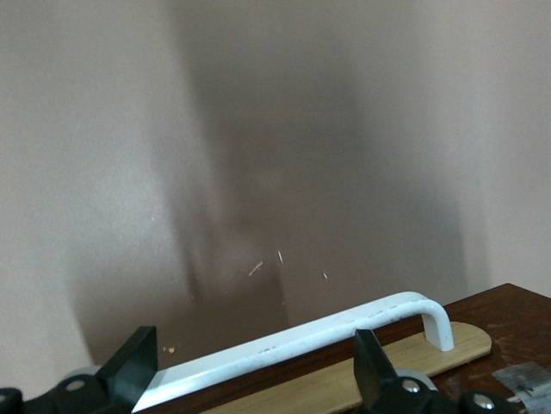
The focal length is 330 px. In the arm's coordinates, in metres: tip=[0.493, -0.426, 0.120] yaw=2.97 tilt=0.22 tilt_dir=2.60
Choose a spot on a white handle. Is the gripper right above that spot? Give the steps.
White handle: pixel (201, 373)
Spot straight below the gripper: (257, 337)
Offset right in the image ≈ -0.028 m
Offset up in the image ≈ -0.005 m
Image right, in the arm's axes = (cos(yaw), sin(yaw)) = (cos(2.97), sin(2.97)) = (-0.985, 0.171)
Image up, in the arm's axes = (-sin(yaw), cos(yaw)) = (-0.171, -0.985)
Move = offset right · image right + offset up · image up = -0.028 · (-0.985, 0.171) + (-0.005) · (-0.171, -0.985) = (0.028, 0.000) m
Goal = tip + move = (0.493, -0.426) + (0.028, 0.000) = (0.521, -0.426) m
Length of the move = √(0.028² + 0.000²) = 0.028 m
Lined up (within 0.02 m)? 0.028 ≥ 0.02, so no
